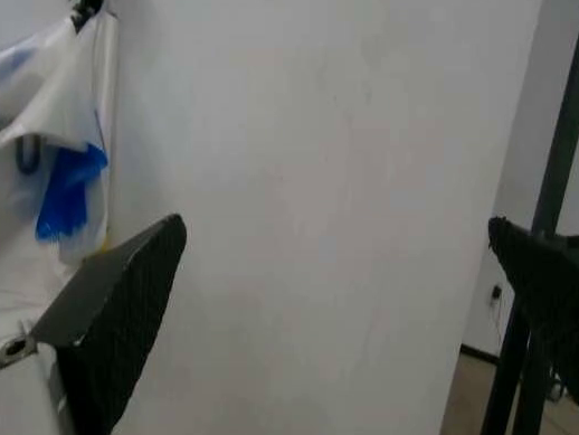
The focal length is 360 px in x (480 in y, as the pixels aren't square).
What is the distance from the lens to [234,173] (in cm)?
42.8

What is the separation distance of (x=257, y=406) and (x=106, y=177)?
0.862 ft

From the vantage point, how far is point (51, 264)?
37.4 cm

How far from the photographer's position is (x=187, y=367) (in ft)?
1.42

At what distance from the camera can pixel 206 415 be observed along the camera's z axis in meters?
0.44

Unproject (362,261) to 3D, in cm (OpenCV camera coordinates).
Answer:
(8.9, 4.0, 44.0)

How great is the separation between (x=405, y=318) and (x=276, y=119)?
0.24 meters

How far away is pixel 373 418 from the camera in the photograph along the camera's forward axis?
44.8 centimetres

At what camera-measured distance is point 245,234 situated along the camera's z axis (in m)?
0.43

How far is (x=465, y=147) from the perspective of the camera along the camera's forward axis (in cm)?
44.1

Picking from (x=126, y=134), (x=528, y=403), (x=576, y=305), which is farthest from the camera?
(x=528, y=403)

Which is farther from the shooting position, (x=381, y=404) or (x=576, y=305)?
(x=381, y=404)

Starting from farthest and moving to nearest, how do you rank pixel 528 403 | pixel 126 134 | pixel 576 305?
pixel 528 403
pixel 126 134
pixel 576 305

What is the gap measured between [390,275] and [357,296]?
0.150 feet

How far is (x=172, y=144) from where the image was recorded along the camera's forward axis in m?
0.42

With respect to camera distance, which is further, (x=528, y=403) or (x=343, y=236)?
(x=528, y=403)

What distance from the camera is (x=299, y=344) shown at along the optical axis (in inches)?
17.31

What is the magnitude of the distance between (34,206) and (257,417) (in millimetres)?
299

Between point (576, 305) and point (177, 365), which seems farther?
point (177, 365)

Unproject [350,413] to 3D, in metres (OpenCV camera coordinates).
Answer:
(0.076, 0.182, 0.446)

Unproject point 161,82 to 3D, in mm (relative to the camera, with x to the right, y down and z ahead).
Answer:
(-147, -117, 420)

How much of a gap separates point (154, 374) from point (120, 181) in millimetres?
175

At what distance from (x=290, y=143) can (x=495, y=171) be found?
0.847 feet
